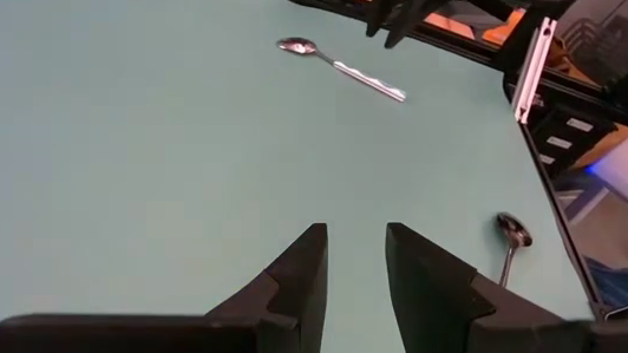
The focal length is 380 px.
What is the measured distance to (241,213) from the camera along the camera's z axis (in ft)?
1.001

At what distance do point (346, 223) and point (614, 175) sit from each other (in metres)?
0.729

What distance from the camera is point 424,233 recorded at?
35.0 centimetres

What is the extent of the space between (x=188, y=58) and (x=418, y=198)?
282mm

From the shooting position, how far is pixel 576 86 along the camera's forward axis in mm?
652

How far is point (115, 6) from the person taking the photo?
42.8 centimetres

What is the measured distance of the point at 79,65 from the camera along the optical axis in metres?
0.356

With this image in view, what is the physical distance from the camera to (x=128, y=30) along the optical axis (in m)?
0.408

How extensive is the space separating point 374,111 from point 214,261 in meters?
0.263

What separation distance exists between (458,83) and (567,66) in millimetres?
742

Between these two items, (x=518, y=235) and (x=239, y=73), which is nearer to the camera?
(x=518, y=235)

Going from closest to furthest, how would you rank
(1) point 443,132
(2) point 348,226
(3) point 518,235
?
(2) point 348,226
(3) point 518,235
(1) point 443,132

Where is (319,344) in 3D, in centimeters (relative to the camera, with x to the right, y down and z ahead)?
(0.1, 3.7, 8.4)

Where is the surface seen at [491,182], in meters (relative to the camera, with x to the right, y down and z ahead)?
(0.201, 0.007, 0.428)

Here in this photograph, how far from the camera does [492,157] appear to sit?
18.13 inches

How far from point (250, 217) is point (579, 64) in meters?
1.210

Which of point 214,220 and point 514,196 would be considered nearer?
point 214,220

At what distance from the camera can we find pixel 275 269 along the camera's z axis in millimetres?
75

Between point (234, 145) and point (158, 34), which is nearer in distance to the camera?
point (234, 145)

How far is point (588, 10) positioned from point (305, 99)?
114.4 cm

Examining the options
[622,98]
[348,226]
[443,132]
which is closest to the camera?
[348,226]

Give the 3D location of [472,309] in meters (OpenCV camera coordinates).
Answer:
(0.025, 0.021, 0.060)

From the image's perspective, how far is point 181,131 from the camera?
0.341 m
